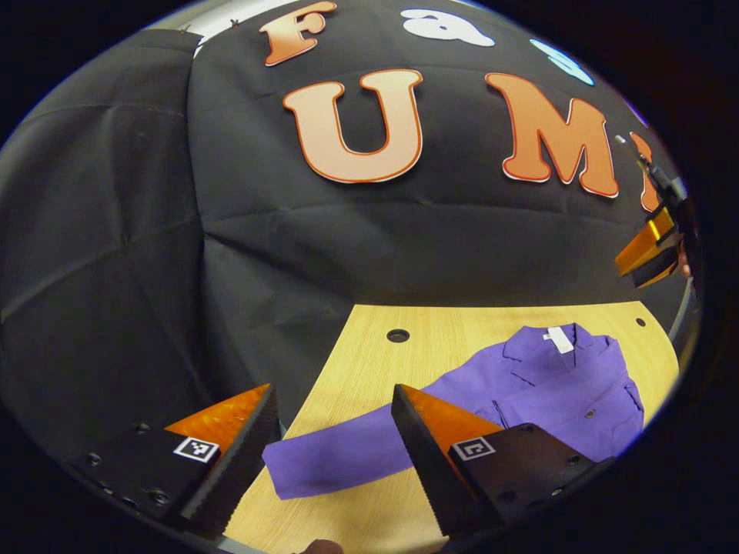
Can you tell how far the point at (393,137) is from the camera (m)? Approximately 0.455 meters.
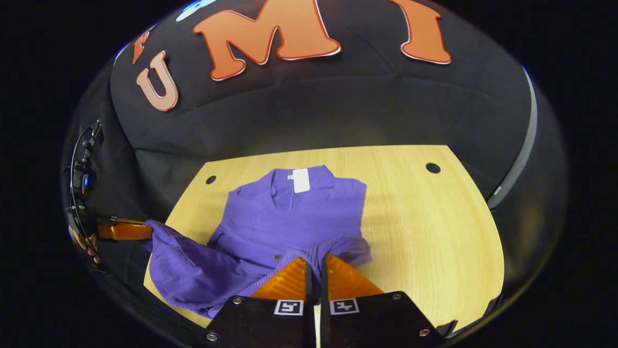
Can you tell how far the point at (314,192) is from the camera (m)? Approximately 0.469 meters.
